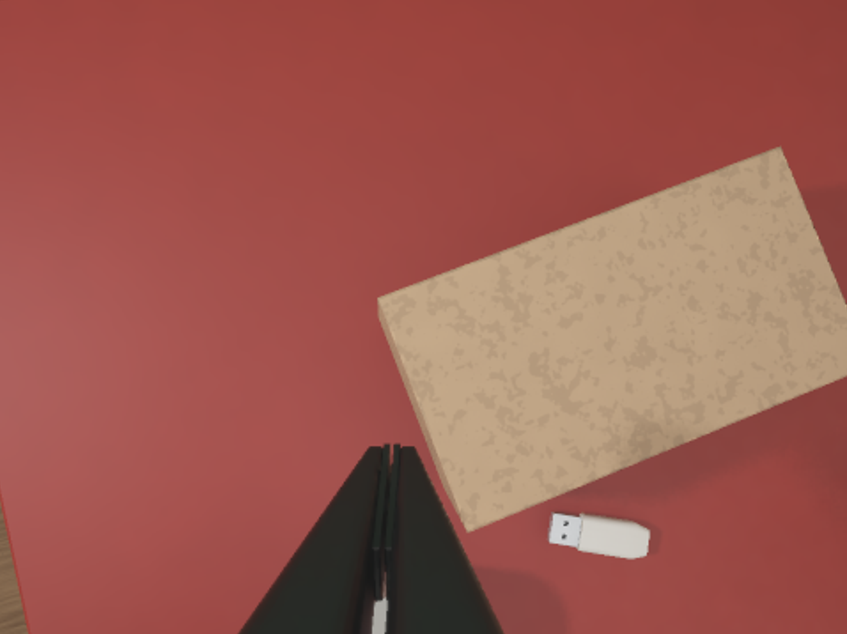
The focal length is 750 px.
Does the ray from the fingers go within 3.3 cm of the box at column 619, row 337? No.
Point the gripper at the USB stick: going by the camera picture, up or down? Down.
Is the point at column 348, row 32 positioned less than 30 cm from the arm's fingertips? Yes.
Do we move right or left to line up with the USB stick? Right.
Gripper frame: the point at column 596, row 287's up/down offset from the tool axis? Up: 0.5 cm.
